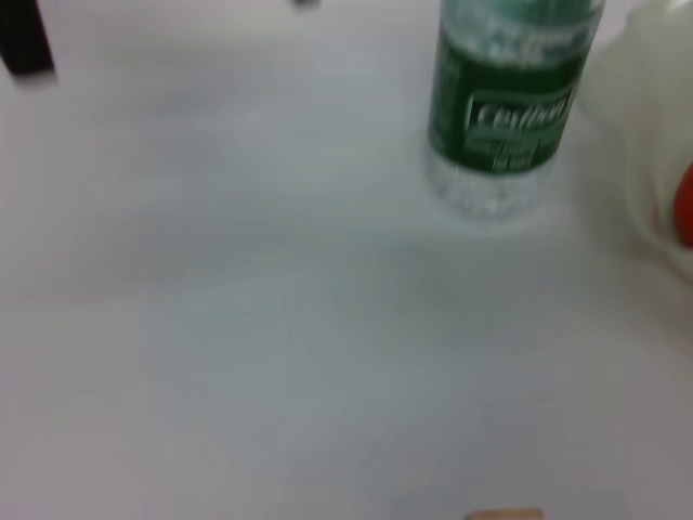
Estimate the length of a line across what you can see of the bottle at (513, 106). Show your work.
Physical span ≈ 5.5 cm
Edges: (433, 98), (567, 113)
Span in the image = √((567 − 433)² + (113 − 98)²) = 135 px
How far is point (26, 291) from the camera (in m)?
0.28
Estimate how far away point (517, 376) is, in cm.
25.7
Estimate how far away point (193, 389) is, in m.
0.25
